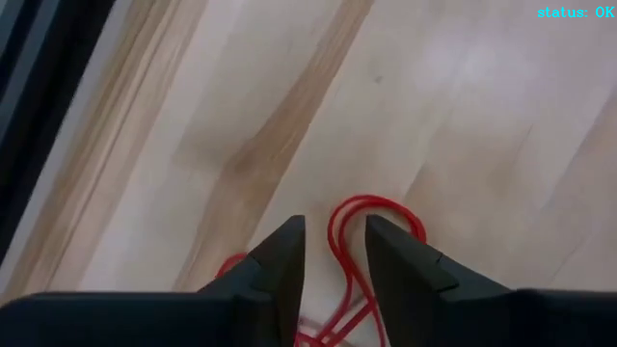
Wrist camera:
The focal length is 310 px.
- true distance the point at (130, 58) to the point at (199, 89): 3 cm
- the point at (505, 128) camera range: 11 cm
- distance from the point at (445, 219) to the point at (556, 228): 4 cm
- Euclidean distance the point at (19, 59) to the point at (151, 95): 5 cm
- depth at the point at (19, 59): 11 cm
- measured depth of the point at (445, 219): 11 cm
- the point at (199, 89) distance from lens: 12 cm
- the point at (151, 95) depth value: 12 cm
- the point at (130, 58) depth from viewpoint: 12 cm
